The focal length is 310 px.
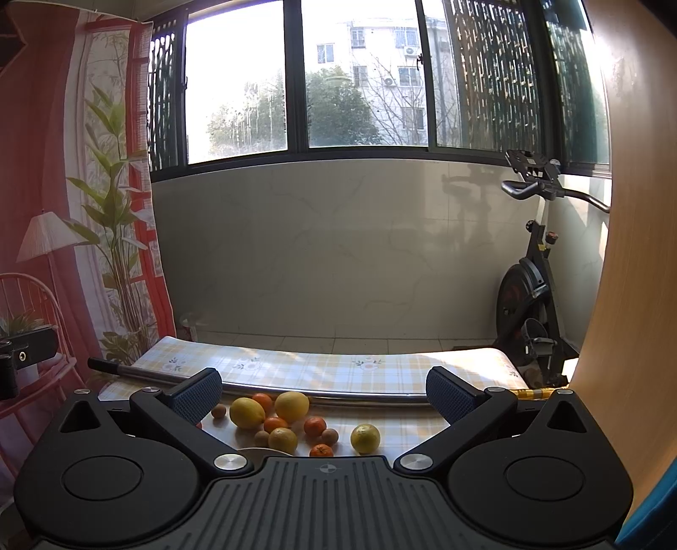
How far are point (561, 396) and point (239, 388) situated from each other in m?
0.600

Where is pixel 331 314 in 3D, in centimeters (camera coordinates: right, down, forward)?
(4.1, 10.8, 178.0)

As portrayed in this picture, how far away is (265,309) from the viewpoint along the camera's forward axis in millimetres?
1831

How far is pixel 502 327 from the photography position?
4.484ft

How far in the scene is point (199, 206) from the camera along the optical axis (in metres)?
1.685

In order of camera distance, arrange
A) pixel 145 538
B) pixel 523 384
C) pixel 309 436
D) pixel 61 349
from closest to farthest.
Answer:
pixel 145 538 → pixel 309 436 → pixel 523 384 → pixel 61 349

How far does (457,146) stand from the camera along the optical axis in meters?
1.510

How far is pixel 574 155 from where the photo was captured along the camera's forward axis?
3.869ft

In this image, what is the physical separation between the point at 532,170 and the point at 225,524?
58.19 inches

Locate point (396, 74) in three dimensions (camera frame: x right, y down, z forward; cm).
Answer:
(39.5, -121.1, 139.3)

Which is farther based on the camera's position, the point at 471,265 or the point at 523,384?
the point at 471,265

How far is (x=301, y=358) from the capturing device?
2.459ft

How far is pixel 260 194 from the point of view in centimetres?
161.2

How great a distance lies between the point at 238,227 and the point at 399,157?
94.5 centimetres

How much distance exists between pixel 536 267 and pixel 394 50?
135.9 cm

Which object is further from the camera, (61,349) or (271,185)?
(271,185)

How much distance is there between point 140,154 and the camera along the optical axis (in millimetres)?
982

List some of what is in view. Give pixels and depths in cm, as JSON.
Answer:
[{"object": "shiny metal bar", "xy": [360, 398], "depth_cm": 55.7}, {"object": "worktop", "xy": [405, 435], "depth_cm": 48.5}, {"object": "dimpled yellow lemon", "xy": [364, 438], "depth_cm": 44.6}]
